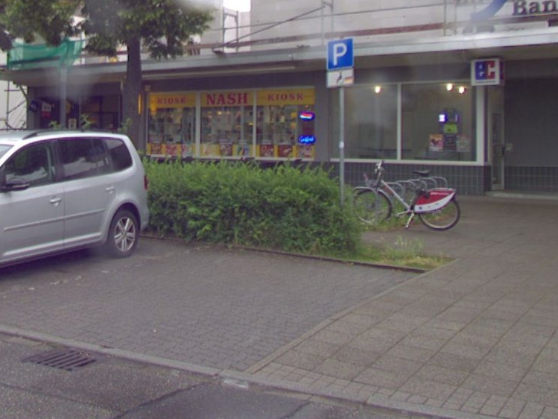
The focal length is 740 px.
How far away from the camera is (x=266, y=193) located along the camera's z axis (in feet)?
35.0

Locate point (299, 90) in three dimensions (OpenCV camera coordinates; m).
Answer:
(0.58, -3.34, 22.16)

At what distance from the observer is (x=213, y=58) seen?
21508 mm

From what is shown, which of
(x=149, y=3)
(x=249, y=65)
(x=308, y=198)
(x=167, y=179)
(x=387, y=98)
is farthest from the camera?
(x=387, y=98)

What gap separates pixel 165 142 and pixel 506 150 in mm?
10036

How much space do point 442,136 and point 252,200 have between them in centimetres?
1093

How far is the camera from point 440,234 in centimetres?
1293

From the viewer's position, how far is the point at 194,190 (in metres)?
11.0

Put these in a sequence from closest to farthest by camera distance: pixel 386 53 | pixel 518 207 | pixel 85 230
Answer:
pixel 85 230, pixel 518 207, pixel 386 53

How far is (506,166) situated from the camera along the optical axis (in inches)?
841

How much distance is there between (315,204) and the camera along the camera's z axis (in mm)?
10759

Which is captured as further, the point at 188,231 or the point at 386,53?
the point at 386,53

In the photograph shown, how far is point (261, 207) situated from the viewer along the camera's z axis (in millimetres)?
10702

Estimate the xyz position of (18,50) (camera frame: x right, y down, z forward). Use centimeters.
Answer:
(-930, -551, 2535)

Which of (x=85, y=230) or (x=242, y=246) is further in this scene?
(x=242, y=246)

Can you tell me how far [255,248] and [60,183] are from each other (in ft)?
10.4

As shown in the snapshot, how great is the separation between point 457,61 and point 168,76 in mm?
8104

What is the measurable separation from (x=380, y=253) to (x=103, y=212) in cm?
377

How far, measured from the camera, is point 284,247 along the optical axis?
10.5m

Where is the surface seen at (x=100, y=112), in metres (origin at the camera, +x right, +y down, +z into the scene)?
(-6.56, -3.44, 27.13)

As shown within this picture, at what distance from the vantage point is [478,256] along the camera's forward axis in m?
10.5

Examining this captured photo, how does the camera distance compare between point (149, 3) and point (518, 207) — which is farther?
point (518, 207)

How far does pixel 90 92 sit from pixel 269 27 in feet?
24.2
